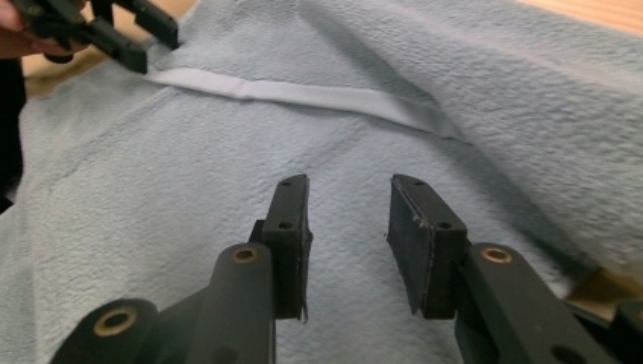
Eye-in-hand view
From the viewpoint of this photo, point <293, 44> is 9.4 in away.
The camera sees point <88, 207> at a depth of 8.0 in.
Comparing point <144, 176> and point <105, 82>, the smaller distance from the camera belongs to point <144, 176>.
The segment joining point <293, 44> and point <88, 207> has a length of 6.8 in.
Point <302, 47> has a depth from the camera of 9.2 in.
The estimated distance from point <310, 97> to point <144, 176> is 4.5 in.
The z-distance from the camera to point <495, 226> is 4.7 in.
